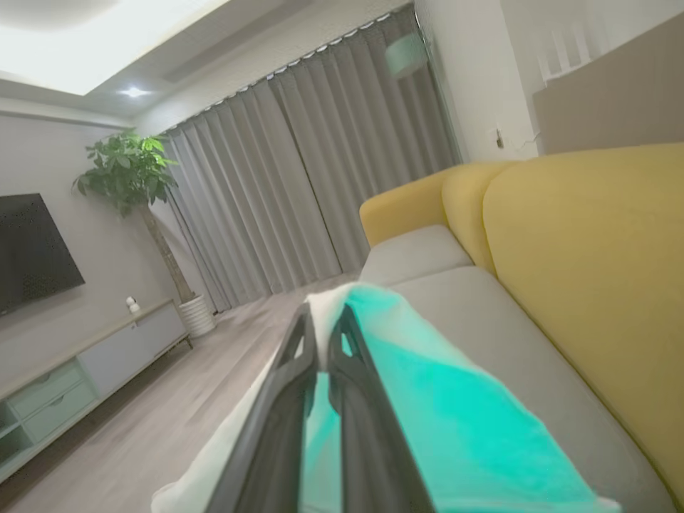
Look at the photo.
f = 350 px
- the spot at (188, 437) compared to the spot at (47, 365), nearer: The spot at (188, 437).
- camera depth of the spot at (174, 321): 2.93 m.
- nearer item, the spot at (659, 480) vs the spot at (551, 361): The spot at (659, 480).
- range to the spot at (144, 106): 3.65 m.
